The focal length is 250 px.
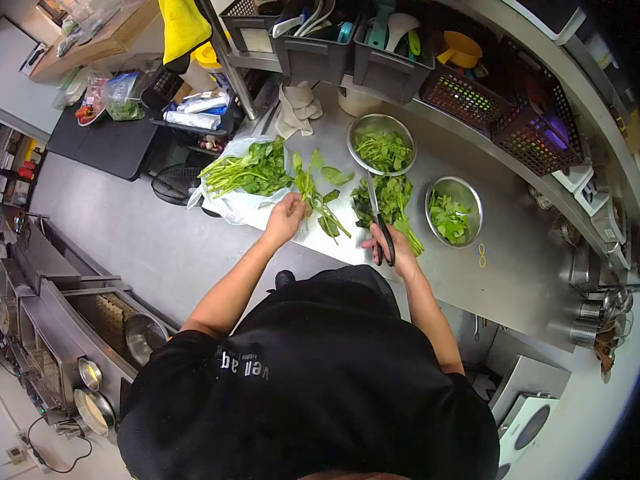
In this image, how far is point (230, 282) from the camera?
0.402 meters

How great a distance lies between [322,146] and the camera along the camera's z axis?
0.692 m

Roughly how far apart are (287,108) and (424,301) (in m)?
0.617

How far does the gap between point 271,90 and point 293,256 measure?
3.124ft

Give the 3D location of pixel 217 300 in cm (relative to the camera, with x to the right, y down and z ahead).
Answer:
(-17.1, 10.3, 37.7)

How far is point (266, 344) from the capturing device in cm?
22.6

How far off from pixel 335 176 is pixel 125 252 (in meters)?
1.859

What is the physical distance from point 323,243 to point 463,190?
0.457 m

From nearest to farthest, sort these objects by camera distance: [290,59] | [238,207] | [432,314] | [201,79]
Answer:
[290,59]
[432,314]
[238,207]
[201,79]

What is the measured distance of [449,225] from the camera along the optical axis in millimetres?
576

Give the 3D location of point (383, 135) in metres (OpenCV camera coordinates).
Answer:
(0.191, -0.300, 0.654)

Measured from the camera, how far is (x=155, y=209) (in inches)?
59.12

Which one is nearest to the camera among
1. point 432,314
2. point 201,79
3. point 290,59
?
point 290,59

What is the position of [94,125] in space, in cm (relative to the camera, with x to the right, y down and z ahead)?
(-110.2, -60.1, 73.2)

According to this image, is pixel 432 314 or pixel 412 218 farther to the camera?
pixel 412 218

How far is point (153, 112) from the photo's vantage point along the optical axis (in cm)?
66.7

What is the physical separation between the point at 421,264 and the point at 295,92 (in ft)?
2.003

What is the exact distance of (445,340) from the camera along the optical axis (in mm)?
393

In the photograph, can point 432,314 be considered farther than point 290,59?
Yes

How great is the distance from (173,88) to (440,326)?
1.143 metres

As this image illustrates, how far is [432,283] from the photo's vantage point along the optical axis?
0.657 meters

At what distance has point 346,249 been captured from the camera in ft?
2.119
